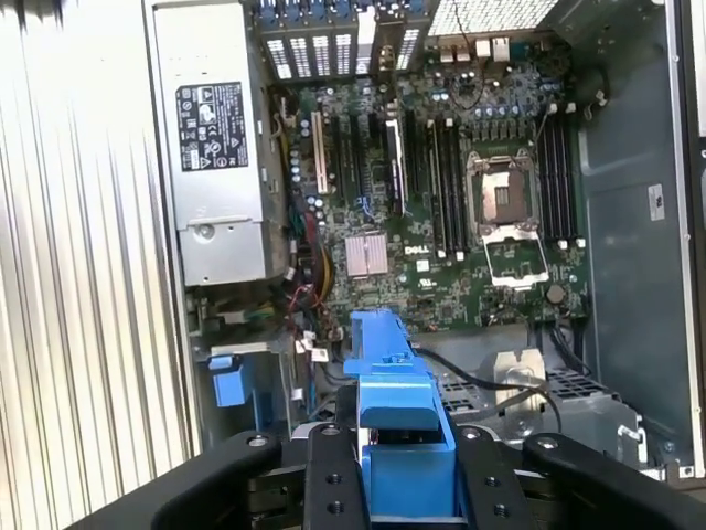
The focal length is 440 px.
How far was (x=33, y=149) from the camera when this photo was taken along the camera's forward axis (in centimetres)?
50.8

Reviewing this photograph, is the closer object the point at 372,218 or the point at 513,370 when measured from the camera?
the point at 513,370

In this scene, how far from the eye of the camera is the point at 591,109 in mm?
464

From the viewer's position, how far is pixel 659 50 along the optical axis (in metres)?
0.35

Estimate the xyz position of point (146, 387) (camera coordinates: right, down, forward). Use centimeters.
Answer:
(-24.6, 13.8, 51.7)

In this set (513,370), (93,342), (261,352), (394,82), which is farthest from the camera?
(93,342)

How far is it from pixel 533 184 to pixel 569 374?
22.0 cm

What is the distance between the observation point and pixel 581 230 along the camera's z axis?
1.608ft

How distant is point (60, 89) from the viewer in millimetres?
504

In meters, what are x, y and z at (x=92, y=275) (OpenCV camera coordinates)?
(-0.309, 0.005, 0.515)

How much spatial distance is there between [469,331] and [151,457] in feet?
1.34

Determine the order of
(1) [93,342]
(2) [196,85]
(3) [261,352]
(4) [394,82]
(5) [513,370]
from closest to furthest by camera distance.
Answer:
(2) [196,85]
(3) [261,352]
(5) [513,370]
(4) [394,82]
(1) [93,342]

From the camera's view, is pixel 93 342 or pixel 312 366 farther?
pixel 93 342

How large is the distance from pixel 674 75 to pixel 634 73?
0.05 m

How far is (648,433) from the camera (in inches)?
16.22

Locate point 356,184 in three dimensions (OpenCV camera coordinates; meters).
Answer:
(0.005, -0.095, 0.483)

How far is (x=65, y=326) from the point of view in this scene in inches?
20.29

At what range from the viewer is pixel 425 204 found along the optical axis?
488 millimetres

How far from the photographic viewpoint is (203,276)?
13.37 inches

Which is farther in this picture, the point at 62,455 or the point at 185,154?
the point at 62,455

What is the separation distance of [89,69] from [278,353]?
41.7 cm

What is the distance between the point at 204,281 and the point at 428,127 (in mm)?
294

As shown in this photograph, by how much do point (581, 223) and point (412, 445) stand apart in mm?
468
